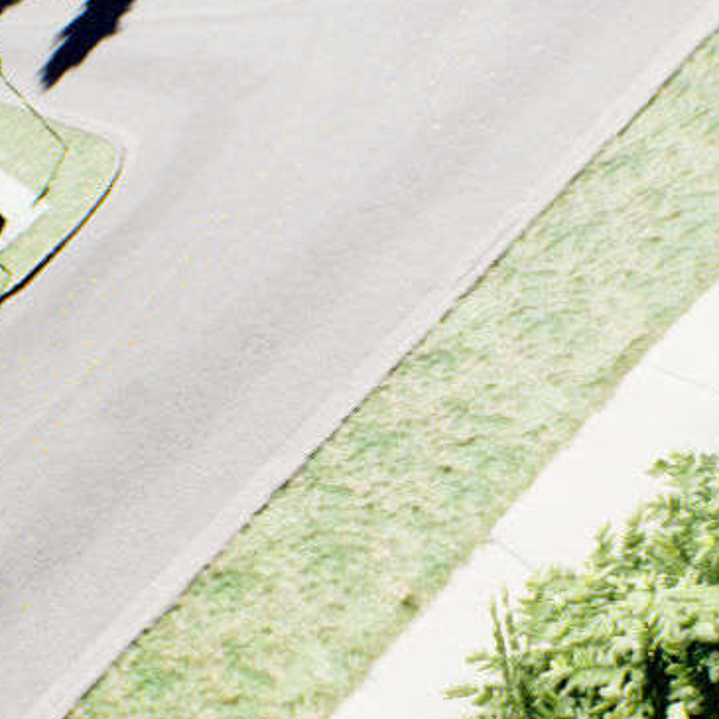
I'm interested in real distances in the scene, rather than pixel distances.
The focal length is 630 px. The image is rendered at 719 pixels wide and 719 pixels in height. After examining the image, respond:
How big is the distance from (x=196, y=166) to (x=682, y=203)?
8689 millimetres

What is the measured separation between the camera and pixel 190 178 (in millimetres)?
11712

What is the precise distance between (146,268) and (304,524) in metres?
6.34

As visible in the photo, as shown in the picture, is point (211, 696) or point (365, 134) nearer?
point (211, 696)

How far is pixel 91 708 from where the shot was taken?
5.01 metres

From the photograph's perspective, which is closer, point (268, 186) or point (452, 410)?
point (452, 410)

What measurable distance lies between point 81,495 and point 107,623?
75.9 inches

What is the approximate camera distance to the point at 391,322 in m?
6.63

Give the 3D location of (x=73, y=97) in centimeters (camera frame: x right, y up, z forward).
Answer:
(-807, 723, 2005)

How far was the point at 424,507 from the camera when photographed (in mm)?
4756

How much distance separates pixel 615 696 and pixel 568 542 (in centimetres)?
170

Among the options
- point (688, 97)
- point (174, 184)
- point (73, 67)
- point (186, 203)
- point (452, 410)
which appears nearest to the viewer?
point (452, 410)

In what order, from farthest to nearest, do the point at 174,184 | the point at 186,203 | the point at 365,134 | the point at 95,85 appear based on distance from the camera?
the point at 95,85 > the point at 174,184 > the point at 186,203 > the point at 365,134

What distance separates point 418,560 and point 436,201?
457 cm

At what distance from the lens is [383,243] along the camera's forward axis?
25.0 ft

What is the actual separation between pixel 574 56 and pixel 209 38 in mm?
11254

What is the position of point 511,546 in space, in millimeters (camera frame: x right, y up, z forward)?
(1065, -1316, 4197)

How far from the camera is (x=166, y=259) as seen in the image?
10.1m

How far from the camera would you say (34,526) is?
7284 millimetres

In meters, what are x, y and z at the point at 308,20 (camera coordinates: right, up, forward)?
(-0.96, 6.59, 14.00)

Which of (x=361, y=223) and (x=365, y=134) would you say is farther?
(x=365, y=134)

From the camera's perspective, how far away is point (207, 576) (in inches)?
211

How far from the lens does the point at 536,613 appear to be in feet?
9.27
